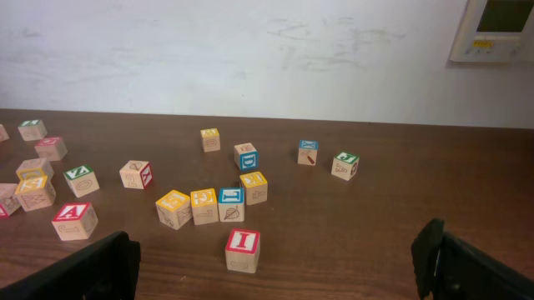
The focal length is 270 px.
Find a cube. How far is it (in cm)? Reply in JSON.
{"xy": [173, 205], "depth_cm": 32.0}
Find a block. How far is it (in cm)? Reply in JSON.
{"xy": [242, 251], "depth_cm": 26.6}
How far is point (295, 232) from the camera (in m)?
0.325
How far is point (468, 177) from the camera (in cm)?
42.9
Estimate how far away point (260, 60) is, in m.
0.567
